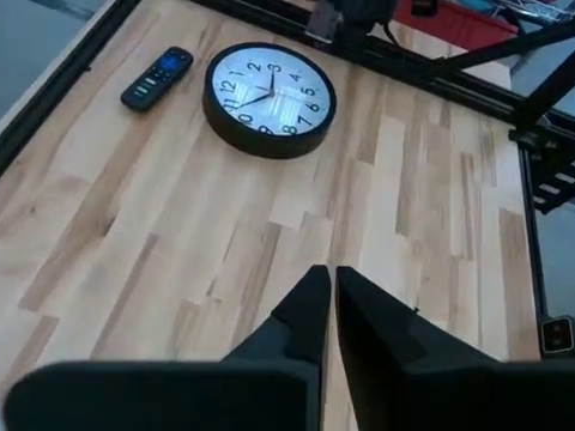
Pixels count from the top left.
The longer of the clock and the remote in real life is the clock.
For the remote to get to the clock, it must be dragged across the image to the right.
